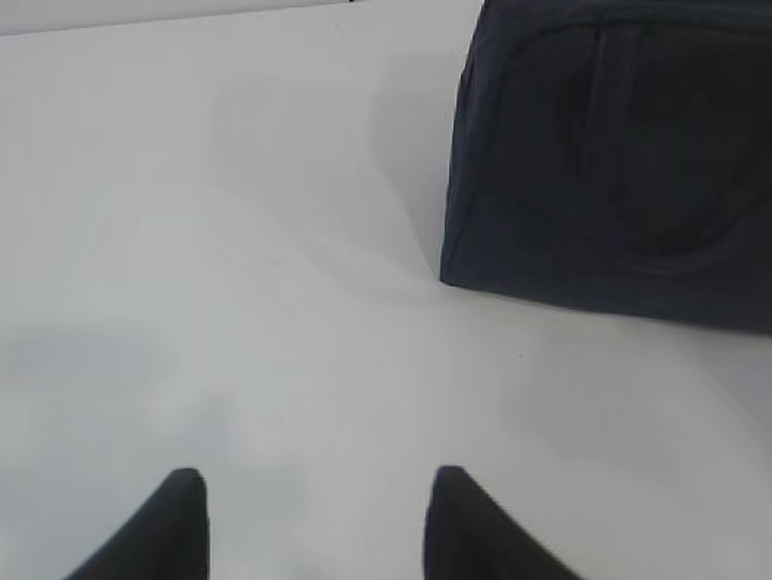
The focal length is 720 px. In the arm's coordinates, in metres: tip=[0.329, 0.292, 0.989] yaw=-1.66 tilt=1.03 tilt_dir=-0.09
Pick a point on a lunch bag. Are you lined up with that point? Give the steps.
Lunch bag: pixel (611, 163)
Going straight down, the gripper lands: below the picture
Error right in the picture ≈ 0.120 m
Error up in the picture ≈ 0.184 m
Picture right, in the arm's axes = (cos(yaw), sin(yaw)) = (cos(-1.66), sin(-1.66)) = (-0.089, -0.996)
Picture up, in the arm's axes = (-sin(yaw), cos(yaw)) = (0.996, -0.089)
Move = error right × picture right + error up × picture up = 0.120 × (-0.089, -0.996) + 0.184 × (0.996, -0.089) = (0.173, -0.136) m
Goal = tip + move = (0.329, 0.292) + (0.173, -0.136) = (0.502, 0.156) m
Length of the move = √(0.173² + (-0.136)²) = 0.220 m
Lined up (within 0.02 m)? 0.220 ≥ 0.02, so no
